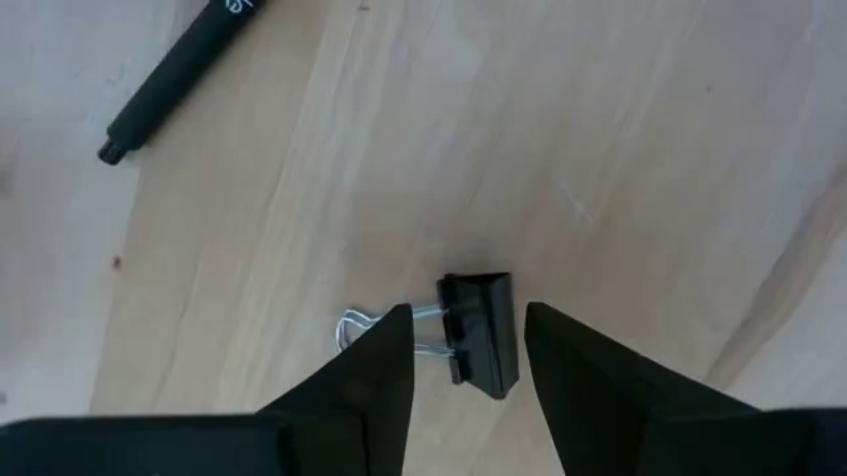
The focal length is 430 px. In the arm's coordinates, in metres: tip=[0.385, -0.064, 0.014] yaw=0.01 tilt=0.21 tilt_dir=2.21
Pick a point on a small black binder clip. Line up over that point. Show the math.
Small black binder clip: at (483, 329)
Going straight down, the gripper lands at: (467, 306)
Gap right in the image ~ 0.004 m
Gap up in the image ~ -0.006 m
Image right, in the arm's axes = (cos(yaw), sin(yaw)) = (cos(0.01), sin(0.01)) = (1.000, 0.010)
Image up, in the arm's axes = (-sin(yaw), cos(yaw)) = (-0.010, 1.000)
Move = gap right * image right + gap up * image up = 0.004 * (1.000, 0.010) + (-0.006) * (-0.010, 1.000) = (0.004, -0.006) m
Target = tip + move = (0.385, -0.064) + (0.004, -0.006) = (0.389, -0.070) m
Length of the move = sqrt(0.004**2 + (-0.006)**2) = 0.007 m
Lined up before the move (within 0.02 m)? 0.007 < 0.02, so yes
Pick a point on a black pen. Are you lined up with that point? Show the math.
Black pen: at (185, 73)
Going straight down, the gripper lands at: (467, 306)
Gap right in the image ~ -0.084 m
Gap up in the image ~ 0.065 m
Image right, in the arm's axes = (cos(yaw), sin(yaw)) = (cos(0.01), sin(0.01)) = (1.000, 0.010)
Image up, in the arm's axes = (-sin(yaw), cos(yaw)) = (-0.010, 1.000)
Move = gap right * image right + gap up * image up = -0.084 * (1.000, 0.010) + 0.065 * (-0.010, 1.000) = (-0.085, 0.064) m
Target = tip + move = (0.385, -0.064) + (-0.085, 0.064) = (0.300, 0.000) m
Length of the move = sqrt((-0.085)**2 + 0.064**2) = 0.106 m
Lined up (within 0.02 m)? 0.106 >= 0.02, so no
